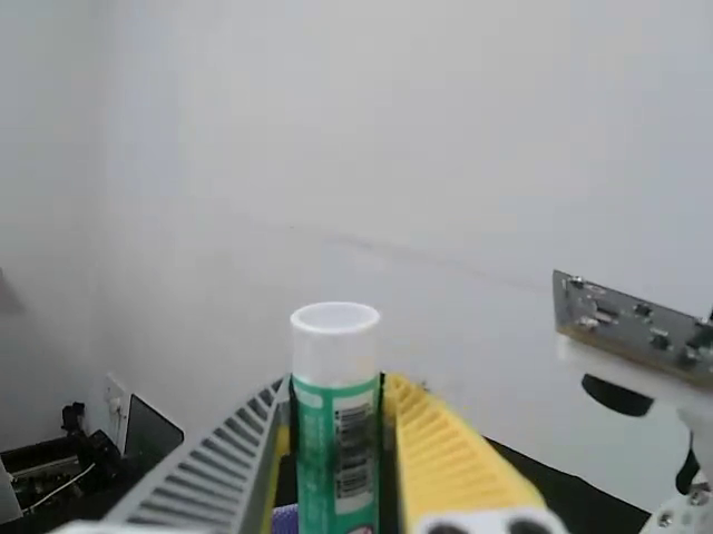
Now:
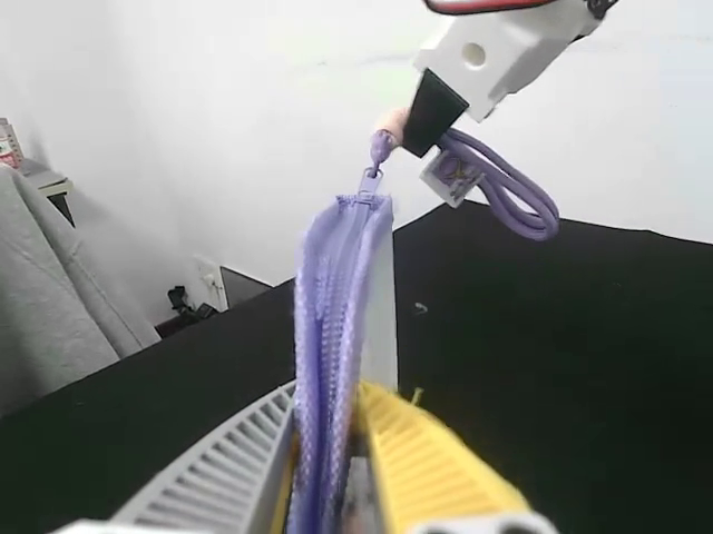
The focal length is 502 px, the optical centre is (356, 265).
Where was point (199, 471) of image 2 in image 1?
on the gripper
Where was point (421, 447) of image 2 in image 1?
on the gripper
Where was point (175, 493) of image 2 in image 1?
on the gripper
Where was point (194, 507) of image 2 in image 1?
on the gripper
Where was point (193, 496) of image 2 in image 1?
on the gripper
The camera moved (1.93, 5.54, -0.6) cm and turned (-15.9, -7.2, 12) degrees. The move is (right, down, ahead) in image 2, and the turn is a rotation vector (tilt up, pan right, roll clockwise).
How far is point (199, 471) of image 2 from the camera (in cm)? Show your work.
Match in image 1: it moves with the camera, so can't triangulate
Estimated depth ≈ 10.1 cm
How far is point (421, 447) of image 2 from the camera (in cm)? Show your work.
Match in image 1: it moves with the camera, so can't triangulate
Estimated depth ≈ 11.1 cm
